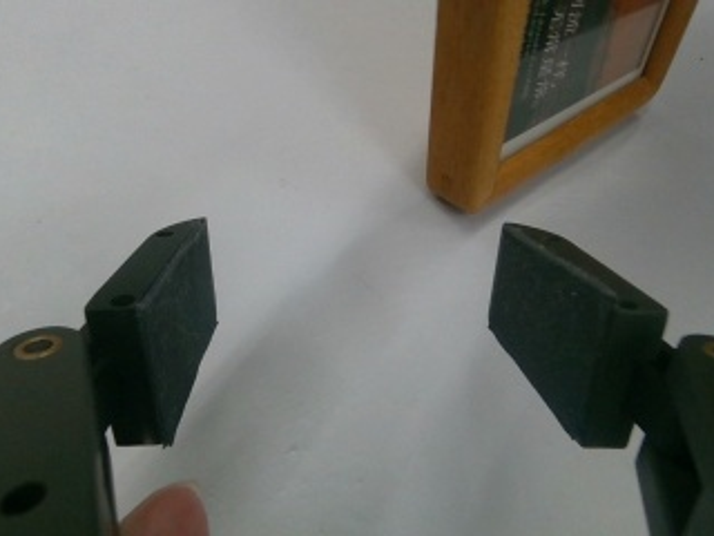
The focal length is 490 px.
- For this image, is the camera closer to the surface at (632, 123) or not, when compared with the surface at (396, 311)?
- no
- What's the depth of the surface at (422, 195) in this frame, in cm?
- 17.3 centimetres
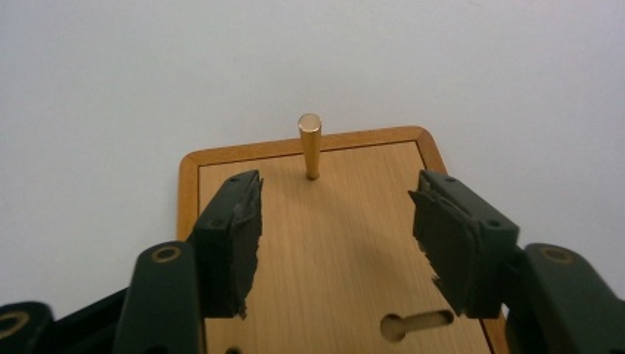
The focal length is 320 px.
- For this image, is the camera closer to the surface at (575, 108) or not, when compared with the surface at (341, 270)?
- no
- What's the depth of the surface at (154, 326) in this frame, in cm?
- 4.9 centimetres
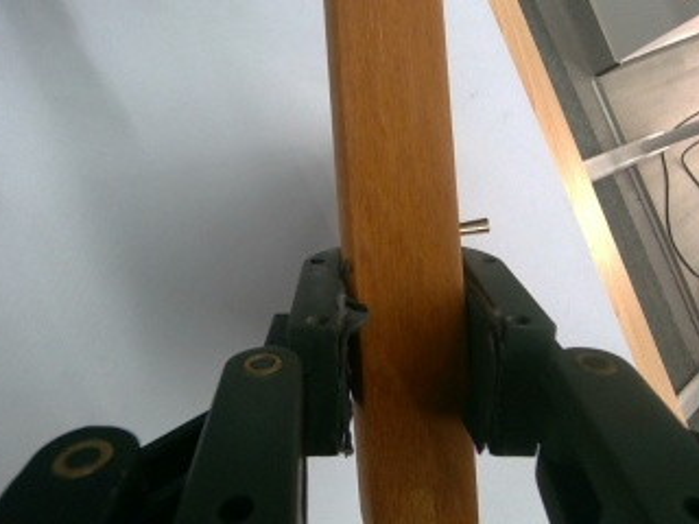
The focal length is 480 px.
- For this image, is the camera closer to the surface at (330, 378) or not, when compared with the surface at (243, 57)?
- yes
- What's the depth of the surface at (3, 79) in this frame, in cm?
- 19.7 centimetres
